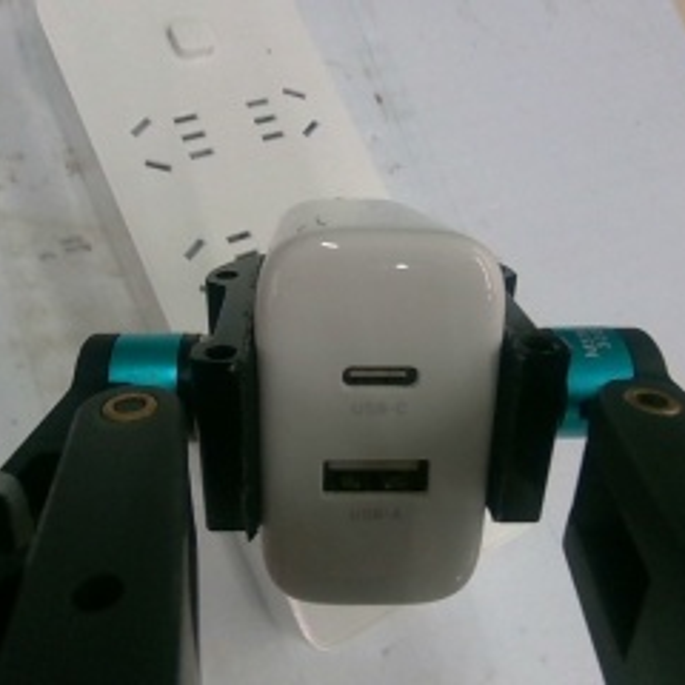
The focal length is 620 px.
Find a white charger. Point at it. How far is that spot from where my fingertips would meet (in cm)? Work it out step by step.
Where the fingertips would meet: pixel (353, 389), depth ≈ 11.2 cm
White charger: pixel (383, 292), depth ≈ 8.6 cm
Forward = object depth − fingertip depth = 8.6 − 11.2 = -2.6 cm
Right of the fingertips ≈ 0.2 cm
Down from the fingertips ≈ -1.5 cm
Distance = √(forward² + right² + down²) = √((-2.6)² + 0.2² + (-1.5)²) = 3.0 cm
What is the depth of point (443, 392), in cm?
8.9
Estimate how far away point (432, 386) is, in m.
0.089
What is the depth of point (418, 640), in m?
0.201
